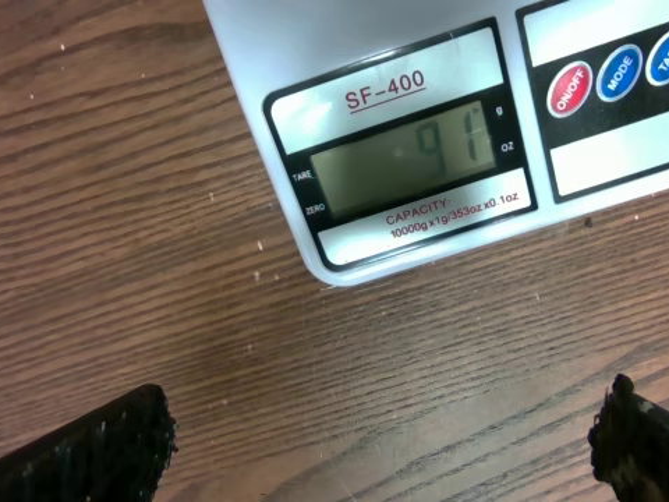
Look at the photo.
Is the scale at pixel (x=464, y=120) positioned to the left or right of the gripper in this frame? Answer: Right
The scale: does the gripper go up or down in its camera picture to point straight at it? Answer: Up
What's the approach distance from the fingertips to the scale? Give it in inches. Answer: About 2.5 inches
